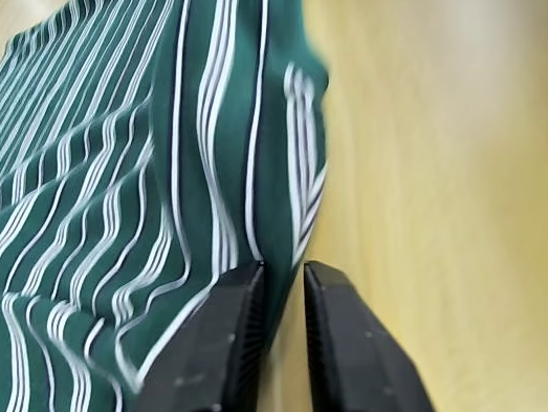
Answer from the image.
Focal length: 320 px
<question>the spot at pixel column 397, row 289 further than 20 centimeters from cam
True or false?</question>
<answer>False</answer>
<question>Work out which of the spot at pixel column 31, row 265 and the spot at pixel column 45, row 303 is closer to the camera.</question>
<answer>spot at pixel column 45, row 303</answer>
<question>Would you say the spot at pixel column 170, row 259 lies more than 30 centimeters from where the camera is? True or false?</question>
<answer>False</answer>
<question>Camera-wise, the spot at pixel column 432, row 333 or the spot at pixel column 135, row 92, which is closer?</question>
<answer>spot at pixel column 432, row 333</answer>
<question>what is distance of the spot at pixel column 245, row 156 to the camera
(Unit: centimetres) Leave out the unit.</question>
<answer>11.2</answer>
